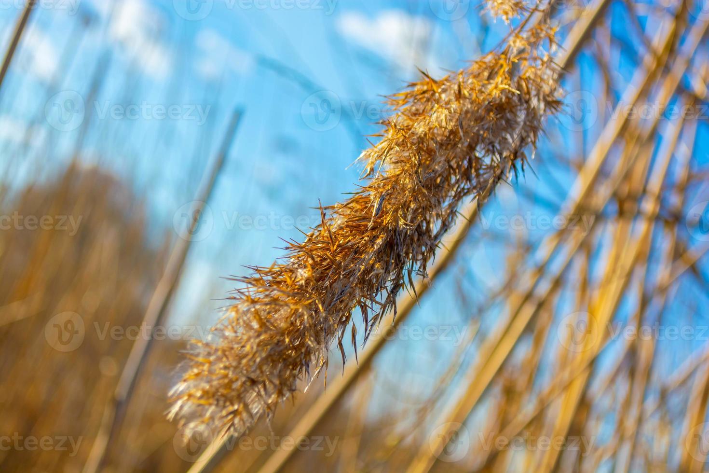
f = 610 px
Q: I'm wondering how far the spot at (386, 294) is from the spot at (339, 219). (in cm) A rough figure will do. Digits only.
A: 4
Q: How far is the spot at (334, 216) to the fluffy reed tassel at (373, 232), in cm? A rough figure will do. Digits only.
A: 2
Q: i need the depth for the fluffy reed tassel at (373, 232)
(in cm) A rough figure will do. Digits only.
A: 26
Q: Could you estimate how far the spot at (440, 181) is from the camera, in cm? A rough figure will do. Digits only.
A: 27
